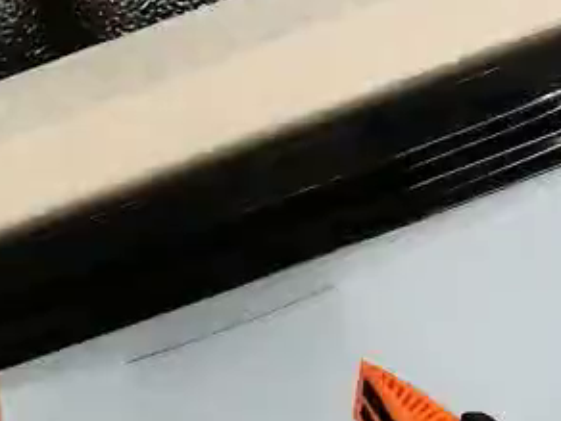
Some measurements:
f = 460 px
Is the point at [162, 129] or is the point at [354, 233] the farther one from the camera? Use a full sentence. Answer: Of the point at [162, 129] and the point at [354, 233], the camera is farther from the point at [354, 233].
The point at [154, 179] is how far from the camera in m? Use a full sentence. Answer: Relative to the camera, the point at [154, 179] sits at a depth of 0.147 m.
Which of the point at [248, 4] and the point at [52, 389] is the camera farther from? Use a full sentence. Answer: Between the point at [248, 4] and the point at [52, 389], the one lying at greater depth is the point at [52, 389].
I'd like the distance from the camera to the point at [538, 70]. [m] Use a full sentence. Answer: The point at [538, 70] lies at roughly 0.184 m from the camera.
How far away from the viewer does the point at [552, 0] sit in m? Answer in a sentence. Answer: The camera's distance to the point at [552, 0] comes out to 0.184 m.
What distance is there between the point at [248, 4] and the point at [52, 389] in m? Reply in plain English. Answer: Straight-line distance, the point at [248, 4] to the point at [52, 389]: 0.853 m.
